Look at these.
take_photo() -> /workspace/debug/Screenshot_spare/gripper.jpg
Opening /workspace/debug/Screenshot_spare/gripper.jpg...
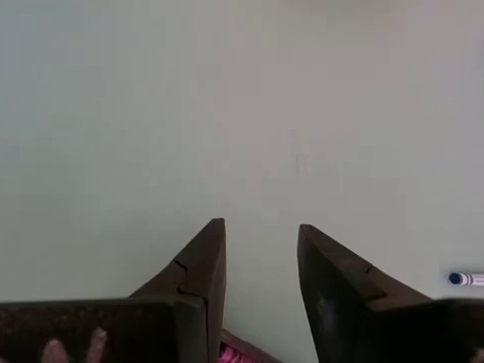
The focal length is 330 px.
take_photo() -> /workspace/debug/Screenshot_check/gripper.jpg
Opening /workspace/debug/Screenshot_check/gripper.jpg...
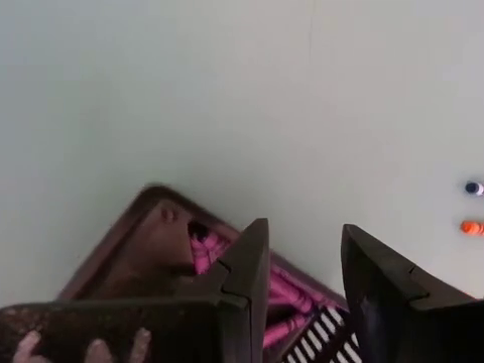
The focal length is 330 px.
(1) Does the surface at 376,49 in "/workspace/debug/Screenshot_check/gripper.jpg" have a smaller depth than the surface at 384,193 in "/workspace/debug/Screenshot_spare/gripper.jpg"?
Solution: Yes.
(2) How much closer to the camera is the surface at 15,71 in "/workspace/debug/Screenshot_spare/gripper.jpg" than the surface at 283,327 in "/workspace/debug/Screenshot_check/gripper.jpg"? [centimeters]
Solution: 3.4 cm.
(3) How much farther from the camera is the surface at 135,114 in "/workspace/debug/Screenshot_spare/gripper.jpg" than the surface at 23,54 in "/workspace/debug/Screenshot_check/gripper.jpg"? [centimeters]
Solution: 3.8 cm.
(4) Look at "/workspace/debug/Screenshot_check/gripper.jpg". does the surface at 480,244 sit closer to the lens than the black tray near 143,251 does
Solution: No.
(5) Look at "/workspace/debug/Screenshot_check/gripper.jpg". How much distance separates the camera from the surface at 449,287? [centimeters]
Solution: Around 6.2 cm.
